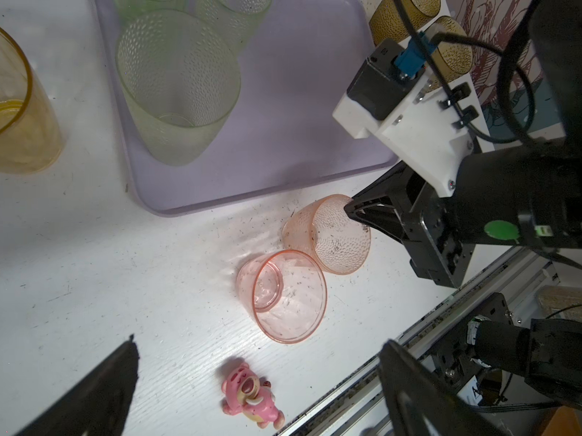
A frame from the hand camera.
The small frosted tumbler at pixel (282, 288) is the target; the vertical direction the tray at pixel (279, 147) needs to travel in the image is down.
The tray at pixel (279, 147) is out of line with the gripper, and to fix that it must be moved in the image to the left.
Direction to move the gripper sideways, away from the small frosted tumbler at pixel (282, 288): left.
